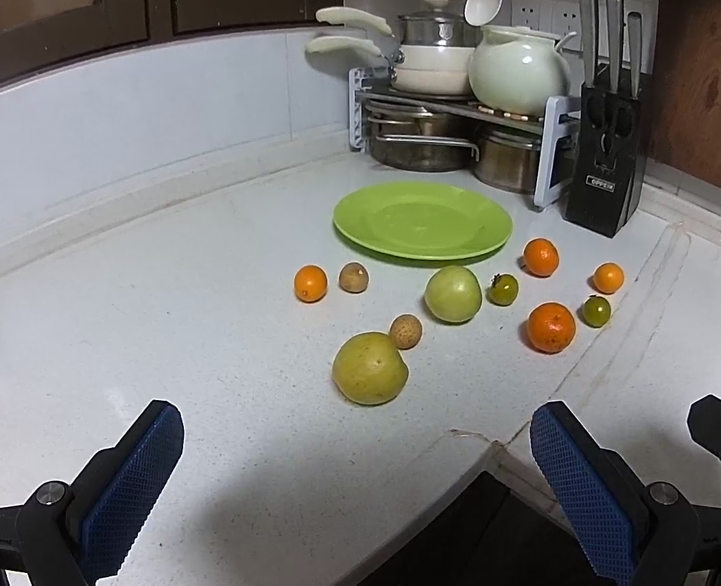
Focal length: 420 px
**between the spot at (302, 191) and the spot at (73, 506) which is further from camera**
the spot at (302, 191)

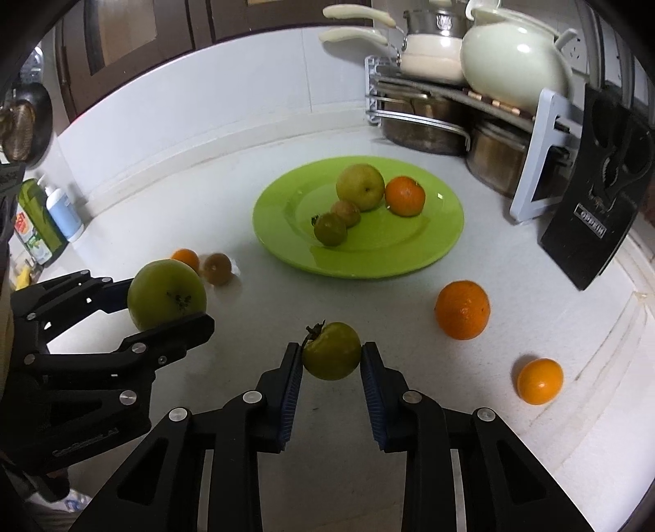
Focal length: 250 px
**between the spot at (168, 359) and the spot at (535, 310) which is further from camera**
the spot at (535, 310)

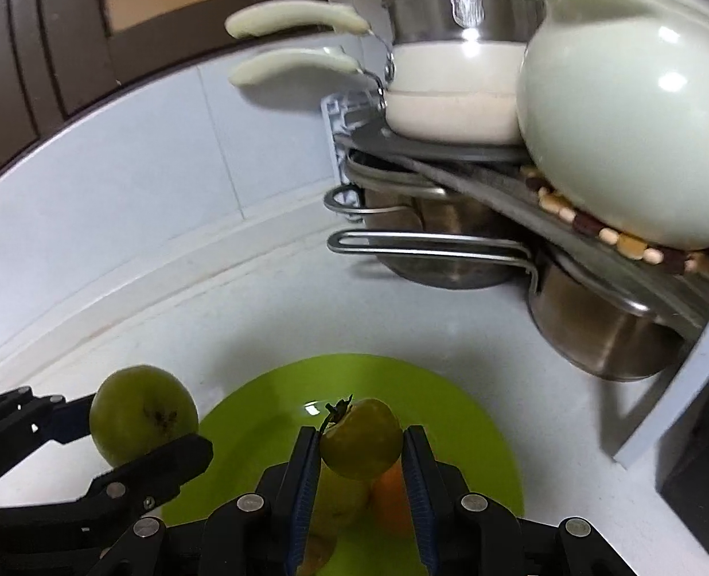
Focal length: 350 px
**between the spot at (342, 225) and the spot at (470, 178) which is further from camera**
the spot at (342, 225)

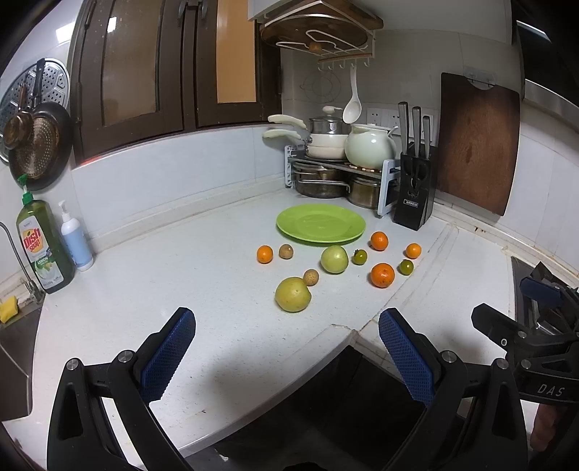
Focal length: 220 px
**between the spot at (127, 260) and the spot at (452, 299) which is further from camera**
the spot at (127, 260)

